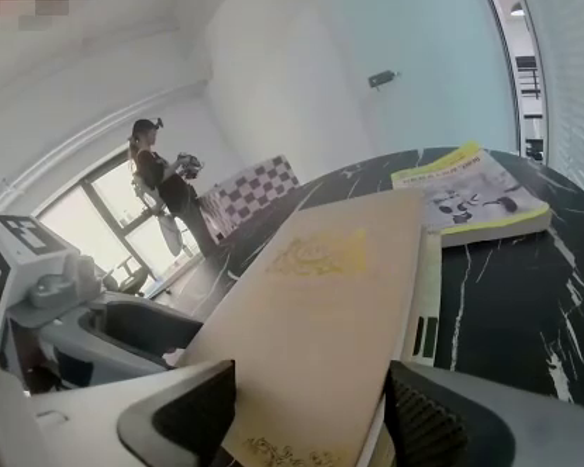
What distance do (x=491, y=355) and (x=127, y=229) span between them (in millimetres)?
3443

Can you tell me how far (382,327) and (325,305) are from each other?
0.04 metres

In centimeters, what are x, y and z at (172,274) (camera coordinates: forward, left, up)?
(278.0, 170.5, -55.4)

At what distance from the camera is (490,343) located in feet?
0.35

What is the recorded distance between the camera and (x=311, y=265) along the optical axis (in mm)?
148

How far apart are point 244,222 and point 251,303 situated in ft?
1.80

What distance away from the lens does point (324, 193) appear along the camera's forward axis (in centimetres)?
56.0

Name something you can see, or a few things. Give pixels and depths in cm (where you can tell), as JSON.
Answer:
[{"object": "person", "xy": [162, 180]}, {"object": "cover", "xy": [324, 314], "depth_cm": 11.5}]

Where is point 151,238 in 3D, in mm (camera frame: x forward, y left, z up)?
(2778, 2017, -31)

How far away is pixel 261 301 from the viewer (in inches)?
5.69

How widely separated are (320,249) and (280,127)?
2405 mm

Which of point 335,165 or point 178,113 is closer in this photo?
point 335,165

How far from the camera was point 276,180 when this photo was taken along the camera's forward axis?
169.0cm

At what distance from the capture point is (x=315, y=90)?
5.542 feet

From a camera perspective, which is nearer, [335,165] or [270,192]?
[270,192]

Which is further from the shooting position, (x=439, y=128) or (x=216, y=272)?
(x=439, y=128)

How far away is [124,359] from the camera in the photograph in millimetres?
90

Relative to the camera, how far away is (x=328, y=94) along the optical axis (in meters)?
1.64
